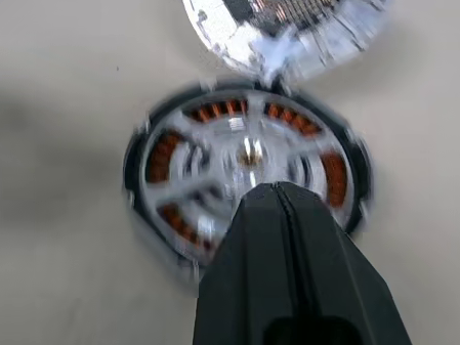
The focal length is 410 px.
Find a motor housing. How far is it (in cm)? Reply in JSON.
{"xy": [141, 173], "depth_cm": 14.8}
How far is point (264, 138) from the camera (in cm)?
16.0
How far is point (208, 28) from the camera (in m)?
0.177
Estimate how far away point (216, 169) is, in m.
0.154
